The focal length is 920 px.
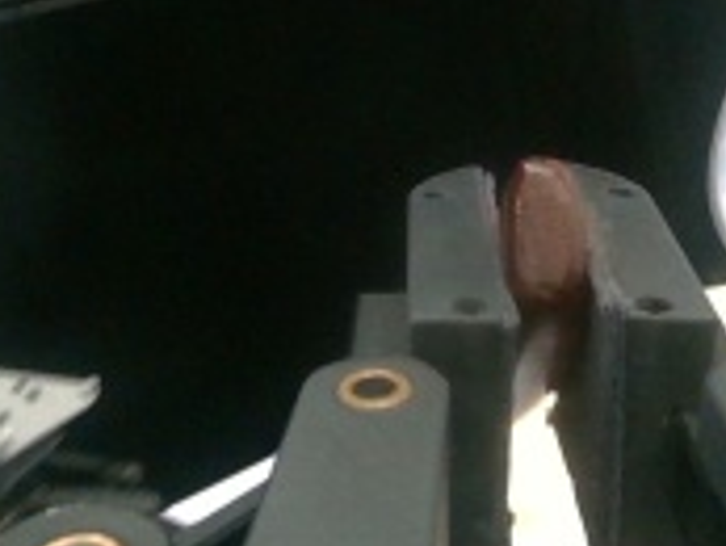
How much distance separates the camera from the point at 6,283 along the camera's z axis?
1196 mm

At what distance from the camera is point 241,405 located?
1.359 meters

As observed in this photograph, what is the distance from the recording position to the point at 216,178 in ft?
4.204

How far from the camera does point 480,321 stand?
0.259ft

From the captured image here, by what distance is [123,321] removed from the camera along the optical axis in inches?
50.00

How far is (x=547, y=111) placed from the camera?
1504 mm

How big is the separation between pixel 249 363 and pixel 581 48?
756 mm

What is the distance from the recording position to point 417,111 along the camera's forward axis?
4.584 feet

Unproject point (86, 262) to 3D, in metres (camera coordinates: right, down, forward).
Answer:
(-0.358, -0.016, 1.232)

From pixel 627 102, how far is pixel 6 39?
1.011 metres

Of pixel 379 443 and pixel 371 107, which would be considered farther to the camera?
pixel 371 107

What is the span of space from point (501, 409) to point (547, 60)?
4.856 feet

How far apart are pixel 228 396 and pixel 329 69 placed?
1.619 ft

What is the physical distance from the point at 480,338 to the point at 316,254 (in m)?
1.295

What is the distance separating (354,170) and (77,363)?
46.8 centimetres

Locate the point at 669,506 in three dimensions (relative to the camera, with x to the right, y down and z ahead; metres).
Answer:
(0.028, 0.021, 0.081)

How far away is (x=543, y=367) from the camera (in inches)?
3.66

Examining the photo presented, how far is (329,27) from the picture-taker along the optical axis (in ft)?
4.267

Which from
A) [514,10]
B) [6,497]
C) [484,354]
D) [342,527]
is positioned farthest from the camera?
[514,10]

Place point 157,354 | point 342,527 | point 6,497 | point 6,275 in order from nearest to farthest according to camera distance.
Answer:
point 342,527, point 6,497, point 6,275, point 157,354

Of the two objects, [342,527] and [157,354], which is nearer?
[342,527]

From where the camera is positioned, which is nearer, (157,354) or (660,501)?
(660,501)

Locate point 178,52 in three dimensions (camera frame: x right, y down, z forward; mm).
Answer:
(-242, -294, 1216)
